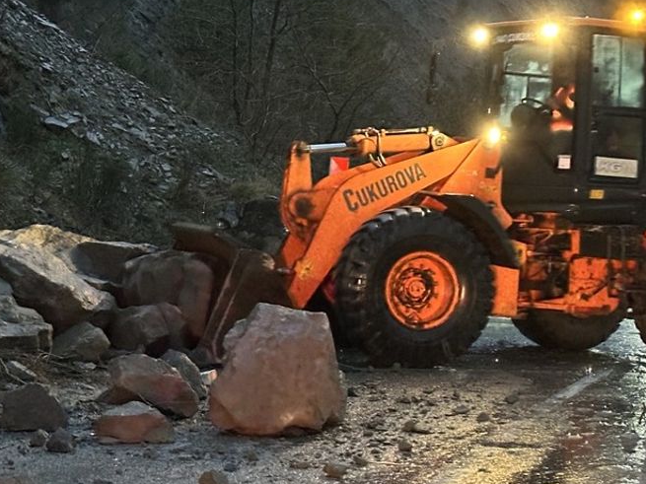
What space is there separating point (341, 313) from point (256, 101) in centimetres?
1778

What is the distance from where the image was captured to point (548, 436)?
7495 mm

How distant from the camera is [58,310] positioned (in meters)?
9.48

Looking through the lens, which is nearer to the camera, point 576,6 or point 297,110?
point 297,110

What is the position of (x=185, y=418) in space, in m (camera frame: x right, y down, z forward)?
(-0.85, 1.09, 7.45)

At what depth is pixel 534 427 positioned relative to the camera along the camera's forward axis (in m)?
7.79

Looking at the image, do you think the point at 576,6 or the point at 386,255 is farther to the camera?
the point at 576,6

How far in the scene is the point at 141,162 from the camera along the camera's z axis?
19.2 metres

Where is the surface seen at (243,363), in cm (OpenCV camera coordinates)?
(-46, 70, 702)

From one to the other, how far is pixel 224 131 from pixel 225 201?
5.43 meters

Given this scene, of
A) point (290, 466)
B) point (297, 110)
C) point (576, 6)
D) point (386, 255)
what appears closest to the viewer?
point (290, 466)

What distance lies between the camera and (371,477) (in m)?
6.15

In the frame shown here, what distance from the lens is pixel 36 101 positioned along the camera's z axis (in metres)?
19.3

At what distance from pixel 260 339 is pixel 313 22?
22432 mm

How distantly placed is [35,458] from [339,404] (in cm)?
192

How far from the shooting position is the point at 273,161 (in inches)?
964

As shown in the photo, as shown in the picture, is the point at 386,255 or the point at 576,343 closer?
the point at 386,255

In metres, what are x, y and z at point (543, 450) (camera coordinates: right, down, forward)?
(1.24, 1.18, 7.01)

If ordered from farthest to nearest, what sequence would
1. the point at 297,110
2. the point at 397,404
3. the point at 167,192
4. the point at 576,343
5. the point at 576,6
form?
1. the point at 576,6
2. the point at 297,110
3. the point at 167,192
4. the point at 576,343
5. the point at 397,404

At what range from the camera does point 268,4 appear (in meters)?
29.1

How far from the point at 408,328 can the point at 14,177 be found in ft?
23.9

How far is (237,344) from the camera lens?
7082 millimetres

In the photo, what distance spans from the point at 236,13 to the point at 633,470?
22.4 metres
